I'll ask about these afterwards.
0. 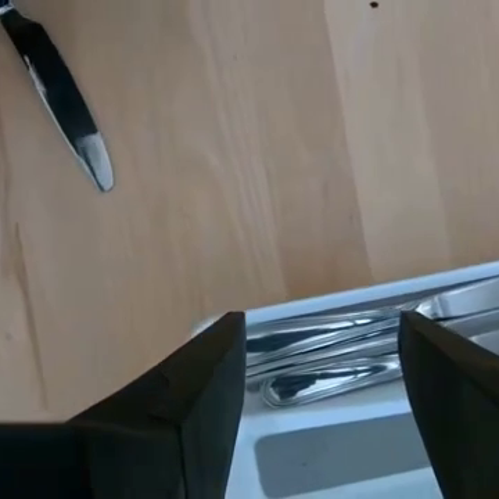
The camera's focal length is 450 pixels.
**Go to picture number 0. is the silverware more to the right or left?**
Left.

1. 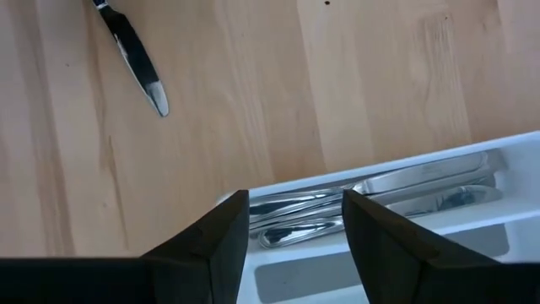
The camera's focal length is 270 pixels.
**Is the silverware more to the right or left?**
Left.

